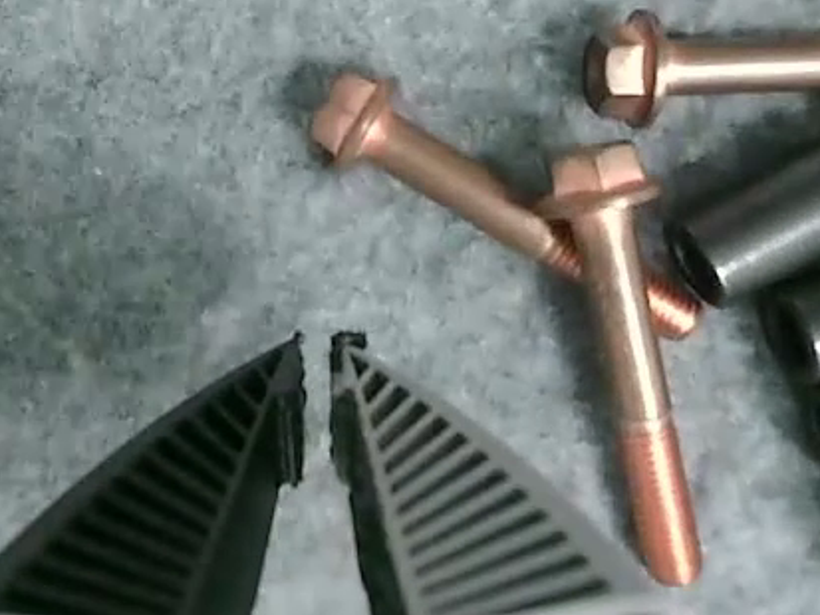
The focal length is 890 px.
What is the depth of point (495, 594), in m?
0.083
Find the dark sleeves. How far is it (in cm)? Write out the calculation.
Position in the image: (799, 215)
Edge pixels: (768, 176), (814, 260)
Span in the image = √((814 - 768)² + (260 - 176)²) = 96 px
Physical span ≈ 1.5 cm
Distance from the camera = focal length × physical span / span in the image = 890 × 1.5 / 96 = 13.9 cm
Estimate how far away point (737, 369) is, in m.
0.151
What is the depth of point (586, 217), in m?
0.139
